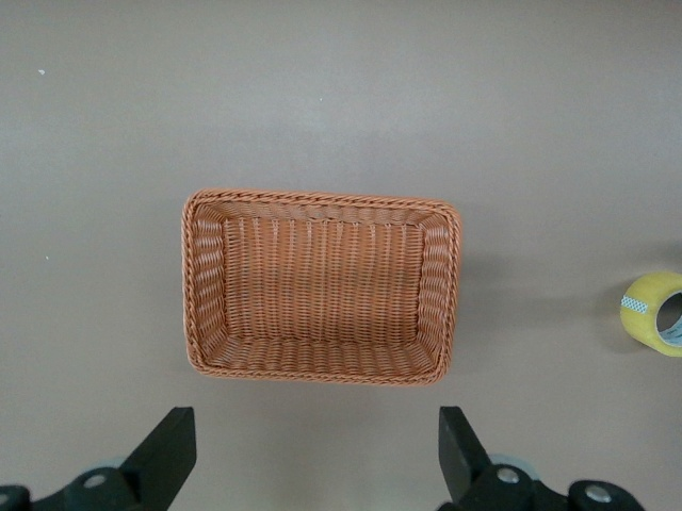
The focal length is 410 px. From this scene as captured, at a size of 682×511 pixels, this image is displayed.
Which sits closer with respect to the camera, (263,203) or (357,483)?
(263,203)

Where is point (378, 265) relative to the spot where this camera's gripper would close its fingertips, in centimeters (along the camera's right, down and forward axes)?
(5.8, -5.5, 40.5)

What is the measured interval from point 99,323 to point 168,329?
98 mm

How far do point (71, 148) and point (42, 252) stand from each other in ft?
0.49

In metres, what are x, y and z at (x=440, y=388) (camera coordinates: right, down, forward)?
(0.140, 0.186, 0.598)

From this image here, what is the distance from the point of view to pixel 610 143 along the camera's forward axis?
1.780 feet

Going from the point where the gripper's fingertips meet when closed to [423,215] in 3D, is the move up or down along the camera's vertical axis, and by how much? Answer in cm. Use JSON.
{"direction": "up", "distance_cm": 11.9}

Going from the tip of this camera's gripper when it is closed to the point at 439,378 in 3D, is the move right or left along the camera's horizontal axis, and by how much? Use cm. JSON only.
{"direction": "right", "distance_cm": 13.4}

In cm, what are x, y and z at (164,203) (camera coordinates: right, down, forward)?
(-24.0, -7.5, 55.0)

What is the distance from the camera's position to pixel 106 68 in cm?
52.1

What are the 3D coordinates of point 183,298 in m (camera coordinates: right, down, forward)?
(-0.201, 0.048, 0.515)

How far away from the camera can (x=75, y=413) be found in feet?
1.97

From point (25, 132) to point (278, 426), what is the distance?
0.53 meters

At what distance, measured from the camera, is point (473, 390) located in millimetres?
599

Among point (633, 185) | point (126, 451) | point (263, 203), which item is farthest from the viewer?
point (126, 451)

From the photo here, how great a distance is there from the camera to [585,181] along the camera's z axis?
21.67 inches

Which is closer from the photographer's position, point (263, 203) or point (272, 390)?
point (263, 203)

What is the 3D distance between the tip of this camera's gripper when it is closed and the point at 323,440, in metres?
0.49

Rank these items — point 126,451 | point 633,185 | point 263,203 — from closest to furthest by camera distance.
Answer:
point 263,203 < point 633,185 < point 126,451

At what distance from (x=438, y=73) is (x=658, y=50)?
0.922 ft

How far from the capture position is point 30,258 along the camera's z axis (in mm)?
560

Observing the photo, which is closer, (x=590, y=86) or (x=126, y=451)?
(x=590, y=86)

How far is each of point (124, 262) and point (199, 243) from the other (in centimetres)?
12.9

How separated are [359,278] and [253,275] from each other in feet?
0.48

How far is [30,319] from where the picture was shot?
1.887ft

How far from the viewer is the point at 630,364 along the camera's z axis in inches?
23.46

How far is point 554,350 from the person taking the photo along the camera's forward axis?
0.59 meters
